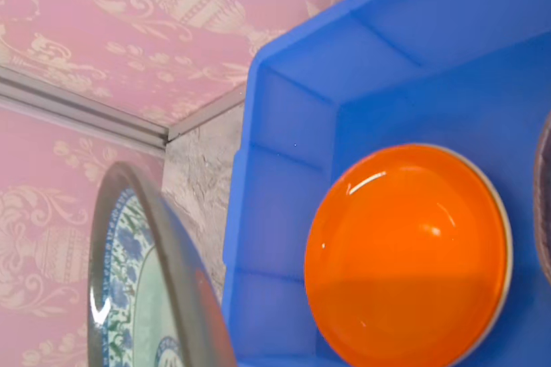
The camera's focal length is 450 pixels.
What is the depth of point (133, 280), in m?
0.153
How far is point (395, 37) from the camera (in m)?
0.307
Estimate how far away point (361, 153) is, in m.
0.387
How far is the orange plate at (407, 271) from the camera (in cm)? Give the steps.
Actual size: about 15.1 cm
Edges: (304, 261), (511, 261)
Size in pixels = 511 - 304 = 207 px
Depth = focal length * actual size / size in pixels = 450 * 15.1 / 207 = 32.8 cm
